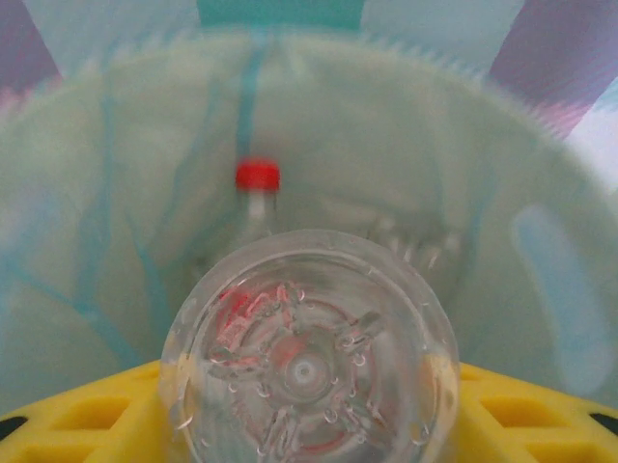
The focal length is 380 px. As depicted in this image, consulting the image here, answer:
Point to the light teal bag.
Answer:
[463, 193]

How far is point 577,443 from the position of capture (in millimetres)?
57

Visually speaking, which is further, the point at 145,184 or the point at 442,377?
the point at 145,184

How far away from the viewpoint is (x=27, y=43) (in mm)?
208

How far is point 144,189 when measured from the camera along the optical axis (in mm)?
219

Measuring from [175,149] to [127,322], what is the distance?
0.336 feet

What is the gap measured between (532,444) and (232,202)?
0.224 m

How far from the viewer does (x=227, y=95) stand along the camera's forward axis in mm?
204

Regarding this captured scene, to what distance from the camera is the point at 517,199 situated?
0.186 meters

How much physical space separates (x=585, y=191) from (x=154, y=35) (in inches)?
8.98

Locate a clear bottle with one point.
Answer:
[307,357]

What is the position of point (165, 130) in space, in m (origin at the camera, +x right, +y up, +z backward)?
(-0.076, 0.057, -0.209)

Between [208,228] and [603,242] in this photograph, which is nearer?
[603,242]

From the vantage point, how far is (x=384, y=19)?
0.680 ft

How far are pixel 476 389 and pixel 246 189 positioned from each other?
20.0 centimetres

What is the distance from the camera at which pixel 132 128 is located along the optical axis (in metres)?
0.201

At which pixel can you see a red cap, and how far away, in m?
(258, 176), 0.242 m

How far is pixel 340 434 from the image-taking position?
75 mm

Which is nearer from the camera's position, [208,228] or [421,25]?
[421,25]

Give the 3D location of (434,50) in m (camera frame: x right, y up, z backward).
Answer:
(0.078, 0.109, -0.224)
